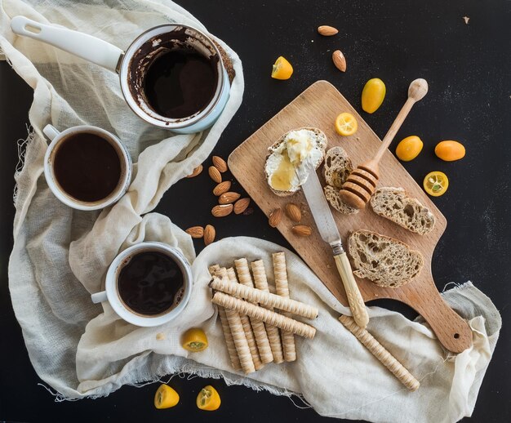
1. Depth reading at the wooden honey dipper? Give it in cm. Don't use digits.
seventy-eight centimetres
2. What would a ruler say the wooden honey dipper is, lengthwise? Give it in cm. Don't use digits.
sixteen centimetres
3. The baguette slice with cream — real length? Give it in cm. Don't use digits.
eight centimetres
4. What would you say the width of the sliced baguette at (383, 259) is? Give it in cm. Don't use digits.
five centimetres
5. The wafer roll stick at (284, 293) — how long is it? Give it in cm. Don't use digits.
twelve centimetres
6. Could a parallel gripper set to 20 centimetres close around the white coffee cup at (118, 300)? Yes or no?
yes
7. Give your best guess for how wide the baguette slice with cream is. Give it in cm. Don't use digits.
five centimetres
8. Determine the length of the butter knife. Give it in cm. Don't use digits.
nineteen centimetres
